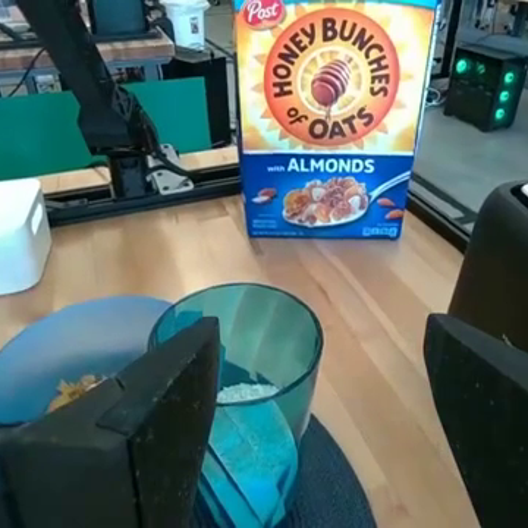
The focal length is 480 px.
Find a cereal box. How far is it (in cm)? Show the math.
Location: (335, 118)
Edges: (241, 119), (420, 119)
Apparent size = 420 − 241 = 179 px
Real size ≈ 19.8 cm
Depth = focal length × real size ÷ apparent size = 480 × 19.8 ÷ 179 = 53.1 cm
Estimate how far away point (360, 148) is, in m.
0.547
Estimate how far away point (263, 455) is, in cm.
23.7
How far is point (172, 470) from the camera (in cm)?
7.2
